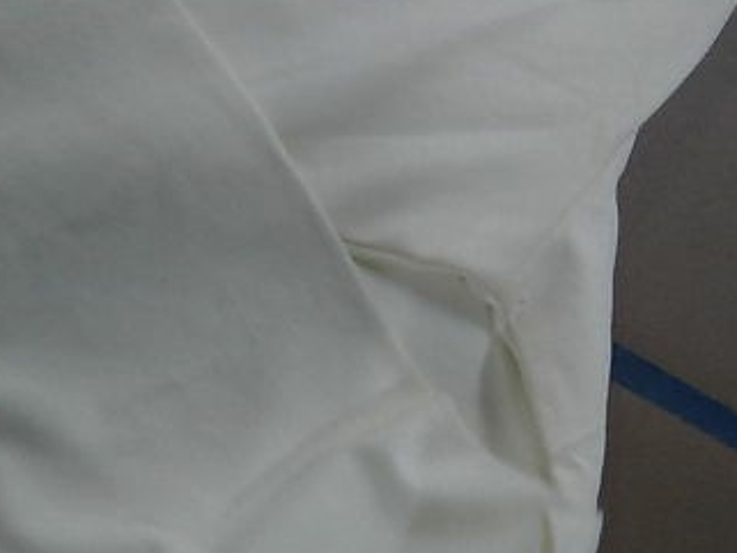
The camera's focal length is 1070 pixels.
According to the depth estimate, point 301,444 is 24.9 cm from the camera.
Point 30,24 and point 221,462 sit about 10.6 cm from each other.
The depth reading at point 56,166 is 23.9 cm.
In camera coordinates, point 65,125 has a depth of 24.1 cm.
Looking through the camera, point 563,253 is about 27.1 cm away.
